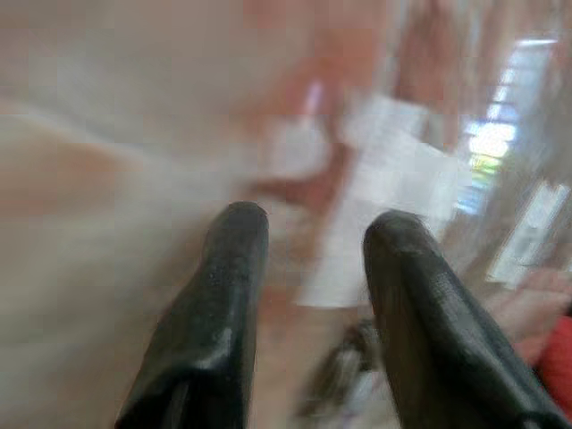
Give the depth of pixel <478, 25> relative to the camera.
approx. 0.177 m
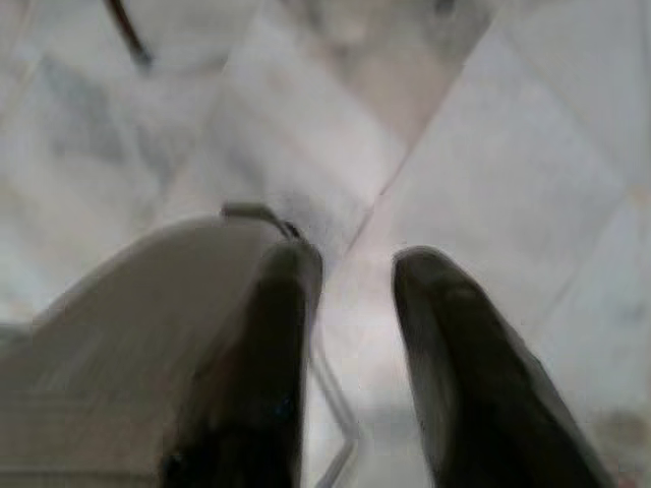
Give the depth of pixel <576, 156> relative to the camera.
approx. 0.639 m
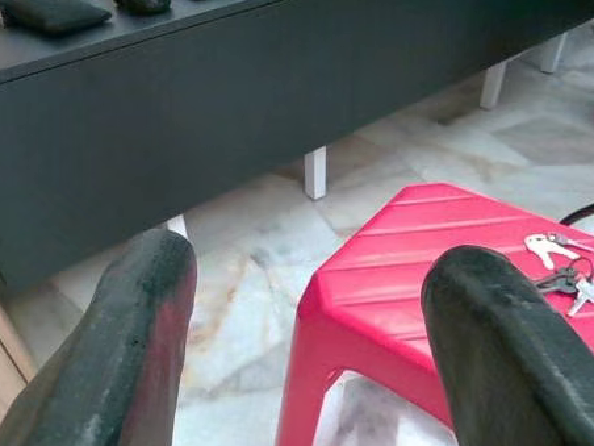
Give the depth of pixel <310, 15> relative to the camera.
approx. 0.961 m
